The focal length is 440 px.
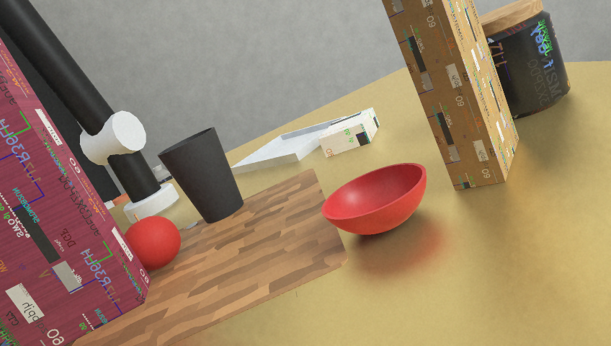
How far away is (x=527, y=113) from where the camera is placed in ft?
1.426

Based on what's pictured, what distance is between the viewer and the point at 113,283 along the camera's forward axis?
0.420 metres

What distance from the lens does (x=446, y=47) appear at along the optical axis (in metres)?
0.309

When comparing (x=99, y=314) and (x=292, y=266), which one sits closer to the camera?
(x=292, y=266)

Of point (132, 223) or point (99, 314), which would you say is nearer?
point (99, 314)

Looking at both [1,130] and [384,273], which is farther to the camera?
[1,130]

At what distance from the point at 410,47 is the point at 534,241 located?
0.521 ft

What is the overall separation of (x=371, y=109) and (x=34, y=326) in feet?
1.634

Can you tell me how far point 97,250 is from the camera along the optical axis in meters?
0.411

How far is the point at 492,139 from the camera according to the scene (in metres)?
0.327

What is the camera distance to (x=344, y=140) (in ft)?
2.030

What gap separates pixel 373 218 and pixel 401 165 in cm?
8.1

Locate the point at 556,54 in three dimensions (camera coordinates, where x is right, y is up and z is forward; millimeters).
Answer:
(244, 115, 424)

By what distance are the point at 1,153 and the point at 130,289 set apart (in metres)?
0.167

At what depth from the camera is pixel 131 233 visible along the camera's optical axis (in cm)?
48.3

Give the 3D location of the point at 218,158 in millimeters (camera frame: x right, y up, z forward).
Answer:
(-114, 19, 571)

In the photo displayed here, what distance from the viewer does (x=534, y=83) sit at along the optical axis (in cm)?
42.1
